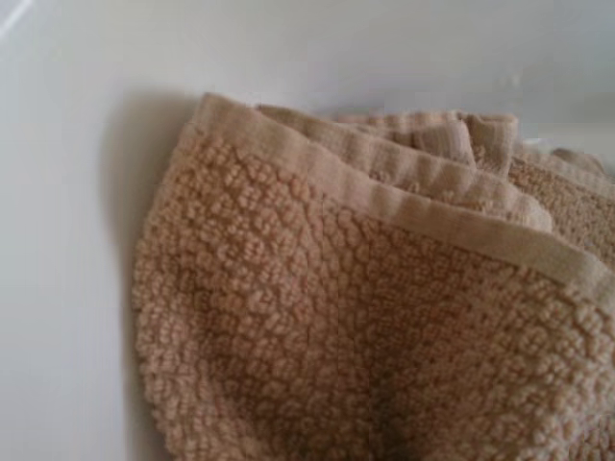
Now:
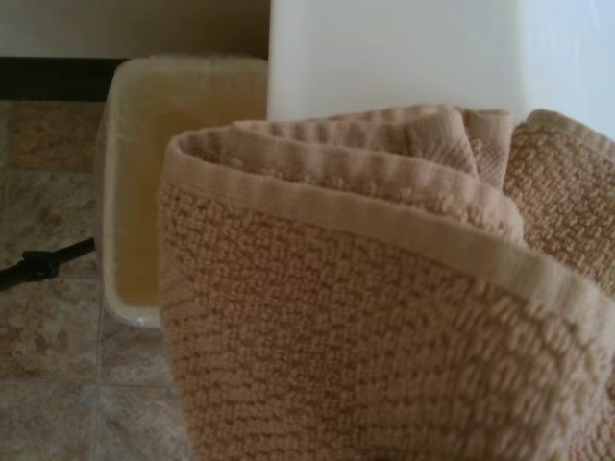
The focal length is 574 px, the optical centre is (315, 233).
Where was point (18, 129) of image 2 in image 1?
out of view
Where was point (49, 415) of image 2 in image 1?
out of view
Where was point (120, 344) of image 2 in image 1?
out of view
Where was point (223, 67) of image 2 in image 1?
out of view
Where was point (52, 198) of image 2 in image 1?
out of view
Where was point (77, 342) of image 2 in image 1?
out of view
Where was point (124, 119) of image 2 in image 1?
out of view
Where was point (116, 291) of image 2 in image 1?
out of view
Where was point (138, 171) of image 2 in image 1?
out of view
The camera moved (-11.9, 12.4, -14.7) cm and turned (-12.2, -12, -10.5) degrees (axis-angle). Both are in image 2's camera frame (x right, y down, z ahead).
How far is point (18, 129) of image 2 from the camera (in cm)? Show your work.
Same point in image 1: out of view, so can't triangulate
Depth ≈ 112.2 cm
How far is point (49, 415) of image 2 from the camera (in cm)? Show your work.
Same point in image 1: out of view, so can't triangulate
Depth ≈ 107.8 cm
